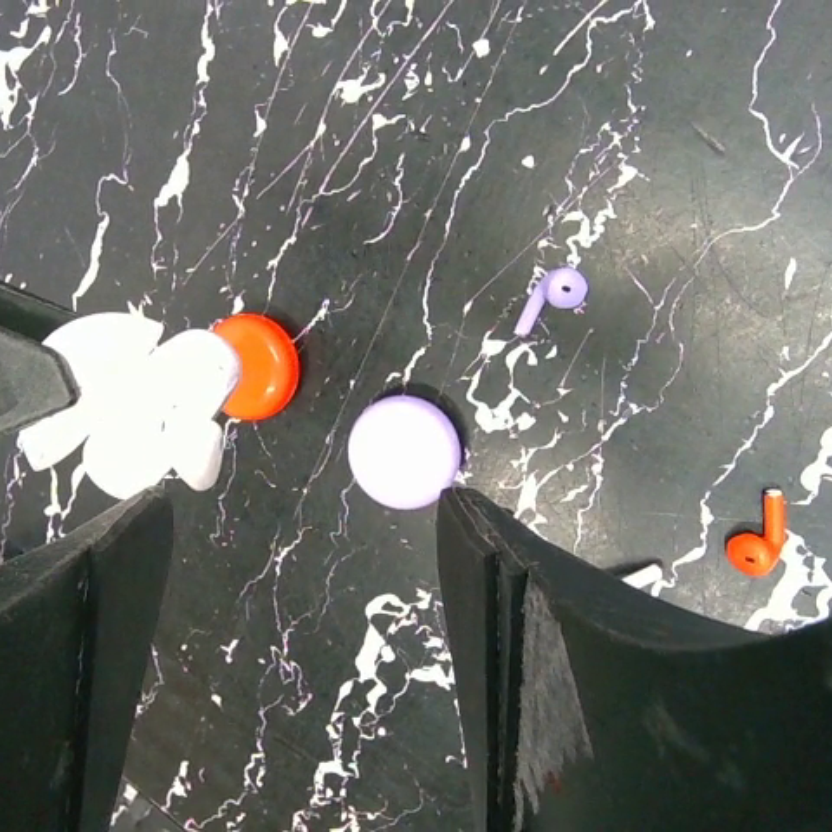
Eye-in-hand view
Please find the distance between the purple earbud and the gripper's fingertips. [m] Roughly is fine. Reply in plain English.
Estimated at 0.16 m.
